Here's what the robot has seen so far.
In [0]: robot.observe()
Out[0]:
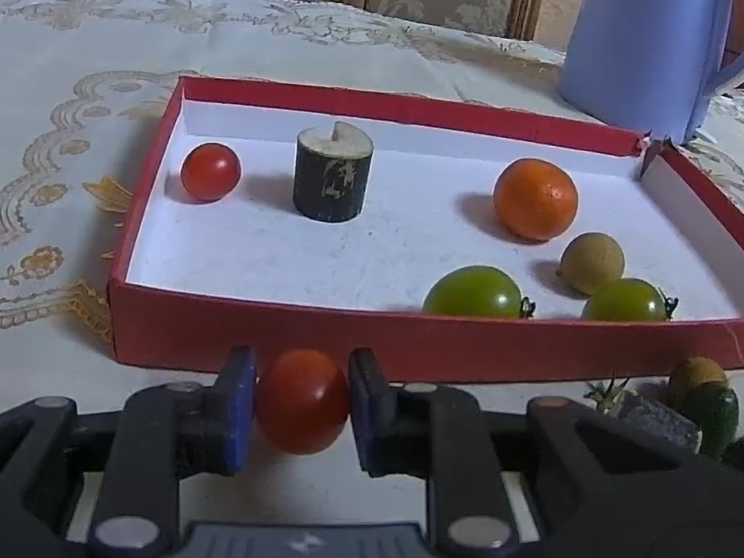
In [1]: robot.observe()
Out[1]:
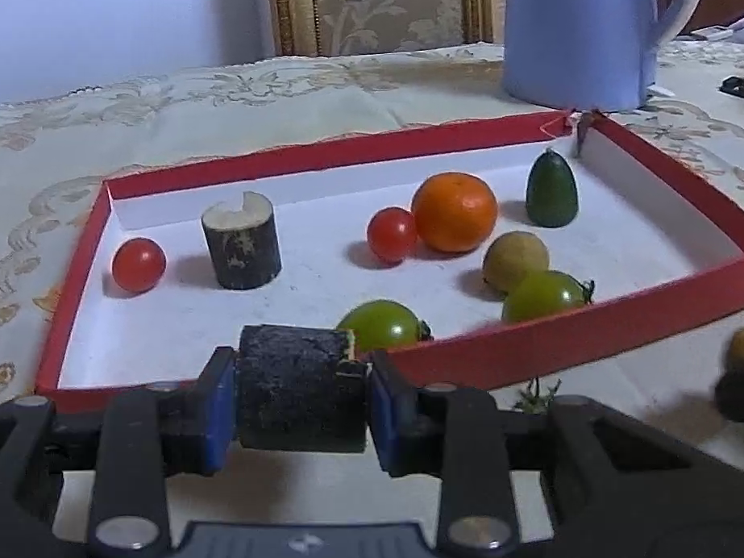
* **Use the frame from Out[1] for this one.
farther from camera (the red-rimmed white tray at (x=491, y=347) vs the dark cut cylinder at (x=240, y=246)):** The dark cut cylinder.
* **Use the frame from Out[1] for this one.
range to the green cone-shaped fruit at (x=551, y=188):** 12 inches.
